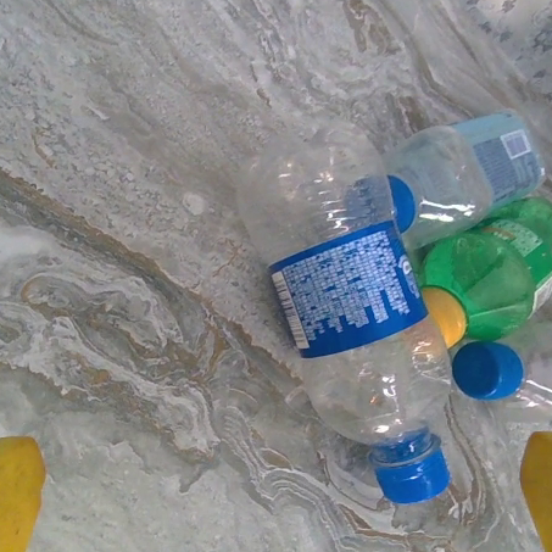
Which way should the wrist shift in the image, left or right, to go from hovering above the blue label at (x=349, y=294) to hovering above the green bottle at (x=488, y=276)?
Right.
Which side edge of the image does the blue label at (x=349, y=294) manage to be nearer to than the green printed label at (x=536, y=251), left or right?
Left.
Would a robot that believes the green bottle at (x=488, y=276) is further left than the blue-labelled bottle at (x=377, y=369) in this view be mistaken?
Yes.
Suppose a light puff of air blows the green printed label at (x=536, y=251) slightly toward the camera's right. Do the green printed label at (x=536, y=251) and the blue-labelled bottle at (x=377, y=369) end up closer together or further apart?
Further apart.
